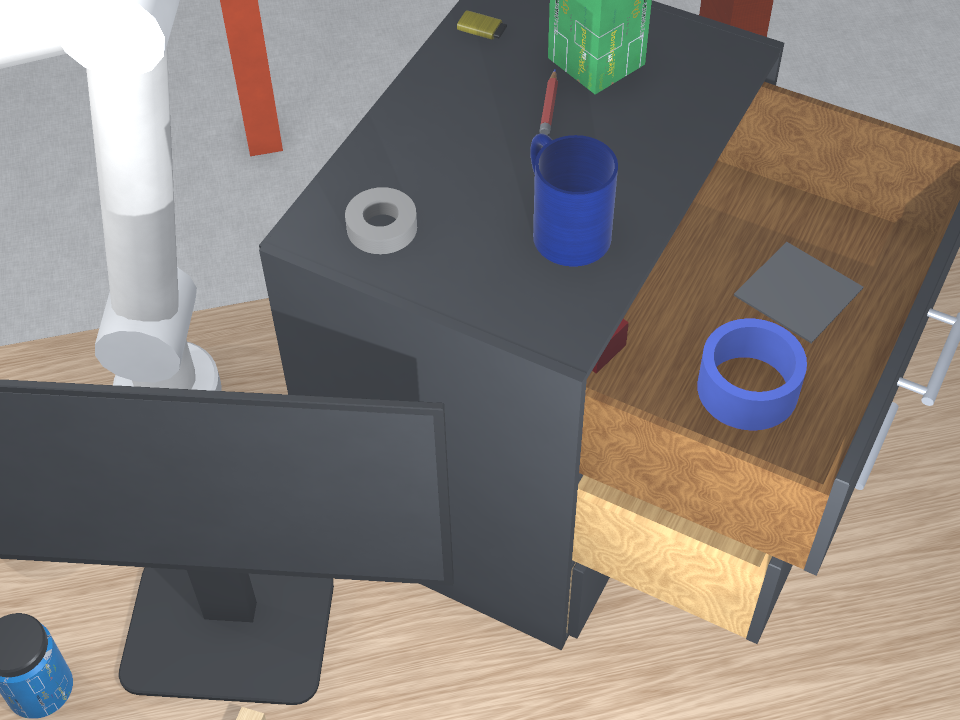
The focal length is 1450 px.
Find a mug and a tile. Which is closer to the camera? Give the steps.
Mug: pixel (568, 214), depth: about 121.8 cm
Tile: pixel (798, 292), depth: about 145.5 cm
Comparison: 121.8 < 145.5
Answer: mug
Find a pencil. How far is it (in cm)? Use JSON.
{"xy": [549, 104], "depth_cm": 138.1}
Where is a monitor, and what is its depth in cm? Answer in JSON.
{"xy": [225, 518], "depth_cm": 140.9}
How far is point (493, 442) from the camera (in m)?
1.335
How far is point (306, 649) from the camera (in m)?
1.590
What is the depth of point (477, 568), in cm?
154.6
